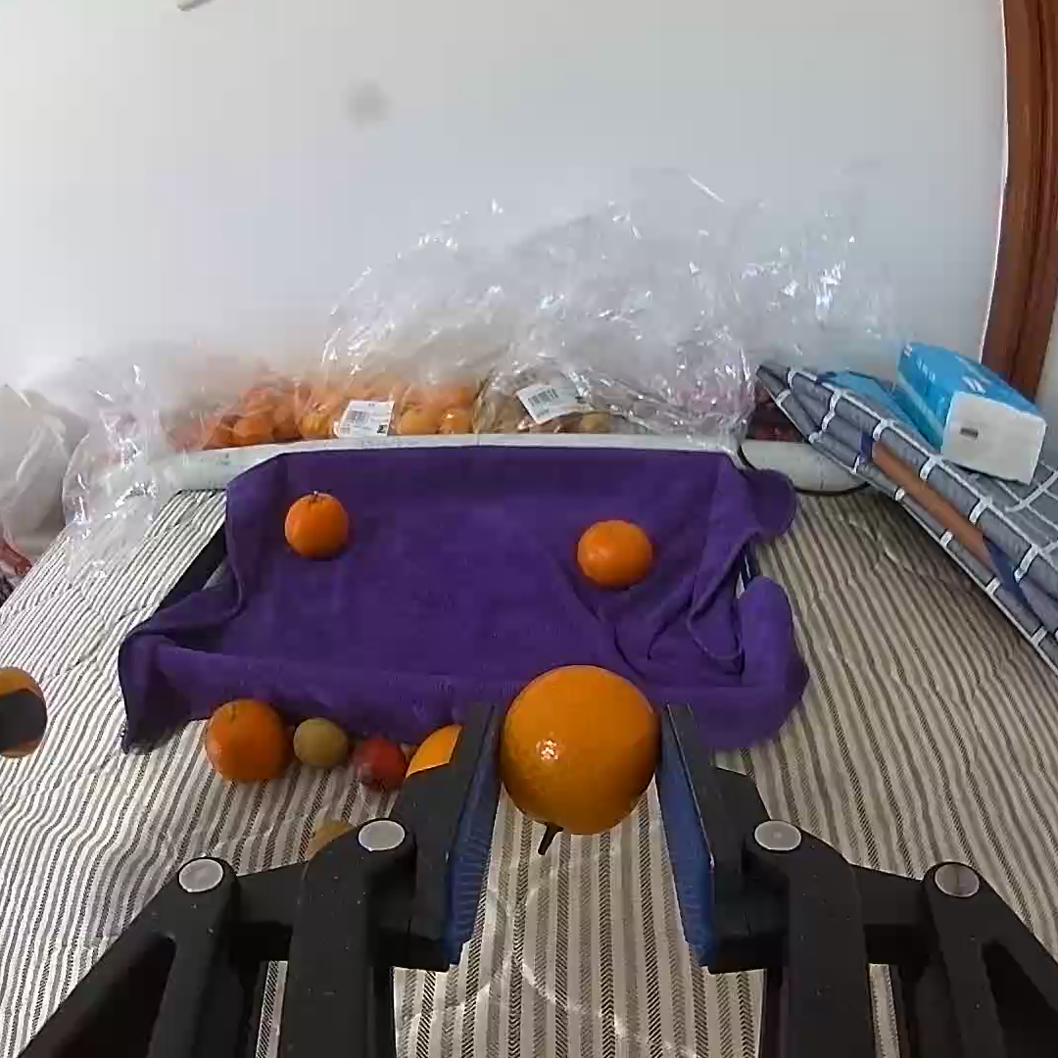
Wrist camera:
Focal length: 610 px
What's the camera depth reading for the grey-and-white striped quilted cover? Measure in cm. Digits only. -> 24.6
Is it the large orange located at (580,734) or the purple towel that's farther from the camera? -> purple towel
Camera distance of the yellowish fruit located at (319,739)? Measure in cm. Digits only. -> 24.3
